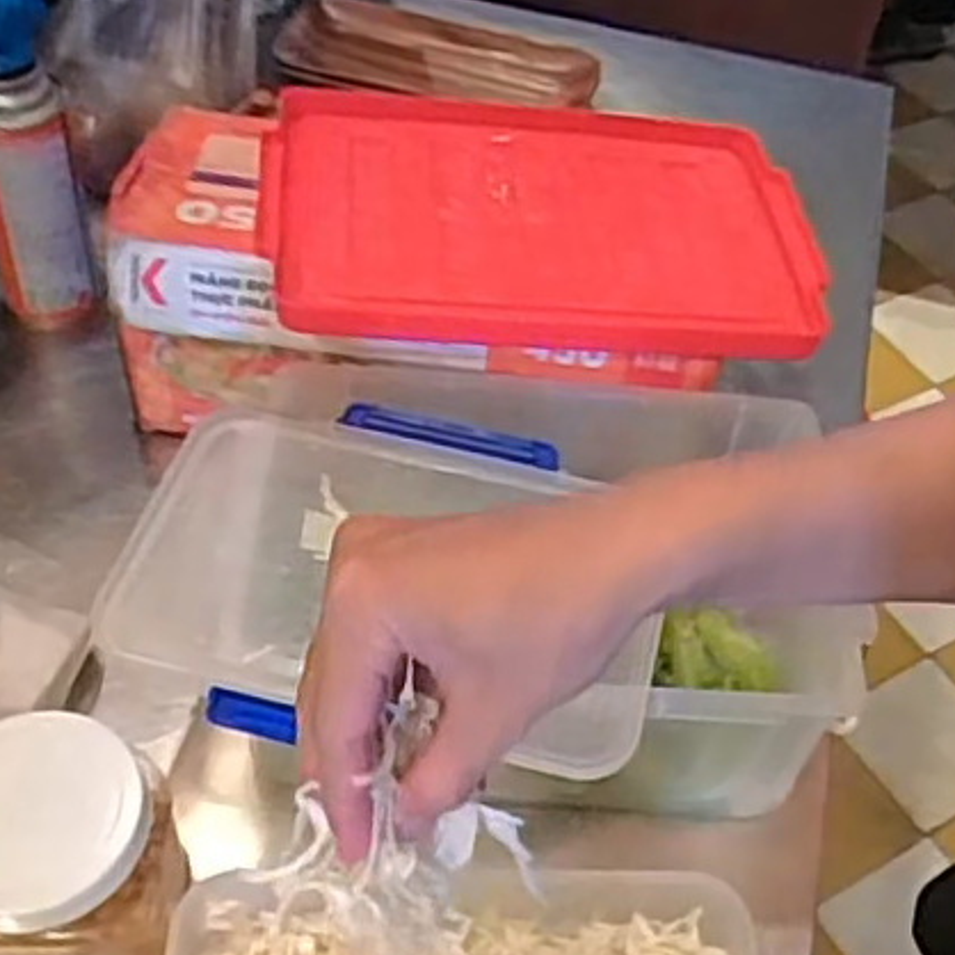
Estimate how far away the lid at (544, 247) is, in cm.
75.2
